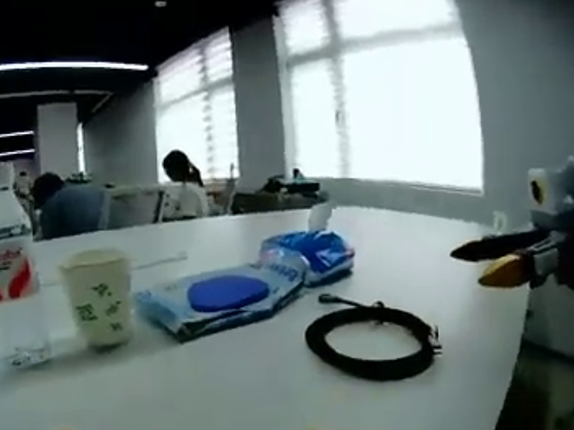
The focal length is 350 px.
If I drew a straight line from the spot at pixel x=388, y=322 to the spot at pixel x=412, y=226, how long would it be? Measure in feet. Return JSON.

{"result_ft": 3.0}

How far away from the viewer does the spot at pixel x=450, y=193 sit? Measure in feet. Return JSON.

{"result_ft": 7.0}

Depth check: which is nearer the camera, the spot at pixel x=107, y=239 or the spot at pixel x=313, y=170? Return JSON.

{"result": "spot at pixel x=107, y=239"}

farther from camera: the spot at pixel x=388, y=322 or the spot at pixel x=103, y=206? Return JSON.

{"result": "spot at pixel x=103, y=206"}

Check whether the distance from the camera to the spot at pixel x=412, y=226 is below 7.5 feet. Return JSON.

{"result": true}

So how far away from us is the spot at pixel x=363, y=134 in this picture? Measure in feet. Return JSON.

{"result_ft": 8.6}

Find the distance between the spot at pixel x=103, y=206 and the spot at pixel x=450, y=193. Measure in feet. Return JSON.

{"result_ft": 6.7}

